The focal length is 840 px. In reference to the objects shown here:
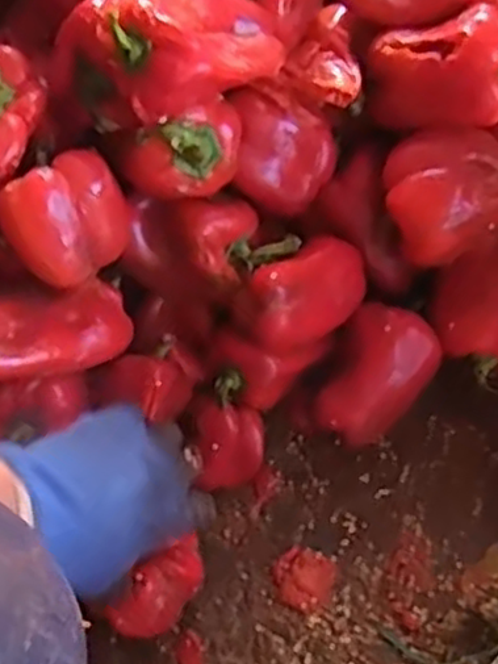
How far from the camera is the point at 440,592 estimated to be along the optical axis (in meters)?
0.628

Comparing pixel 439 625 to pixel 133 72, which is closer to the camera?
pixel 133 72

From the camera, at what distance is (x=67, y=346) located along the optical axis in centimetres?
58.7

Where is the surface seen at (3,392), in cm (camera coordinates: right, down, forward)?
(-17.2, 4.3, 58.4)

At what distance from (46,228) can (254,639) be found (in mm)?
336

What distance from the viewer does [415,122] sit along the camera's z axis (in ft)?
2.053

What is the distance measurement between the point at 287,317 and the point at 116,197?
5.68 inches

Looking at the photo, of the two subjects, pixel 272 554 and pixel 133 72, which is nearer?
pixel 133 72

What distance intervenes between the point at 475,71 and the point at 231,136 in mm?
172

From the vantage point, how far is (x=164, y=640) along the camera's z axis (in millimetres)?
620

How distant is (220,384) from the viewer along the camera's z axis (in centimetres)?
62.3

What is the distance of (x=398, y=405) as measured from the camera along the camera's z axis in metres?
0.647

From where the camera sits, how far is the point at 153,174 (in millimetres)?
586

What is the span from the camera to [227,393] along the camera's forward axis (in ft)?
2.055

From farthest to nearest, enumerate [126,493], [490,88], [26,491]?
1. [490,88]
2. [126,493]
3. [26,491]

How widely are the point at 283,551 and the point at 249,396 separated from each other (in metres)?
0.127

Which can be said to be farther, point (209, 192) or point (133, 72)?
point (209, 192)

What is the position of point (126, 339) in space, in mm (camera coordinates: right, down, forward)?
(-93, 6, 634)

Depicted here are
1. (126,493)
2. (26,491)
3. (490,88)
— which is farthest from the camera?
(490,88)

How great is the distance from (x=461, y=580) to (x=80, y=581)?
31.2 cm

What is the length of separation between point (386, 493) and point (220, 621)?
164 mm

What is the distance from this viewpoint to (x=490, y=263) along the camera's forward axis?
2.143 feet

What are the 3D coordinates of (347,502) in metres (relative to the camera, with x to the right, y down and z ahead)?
(0.079, 0.136, 0.660)
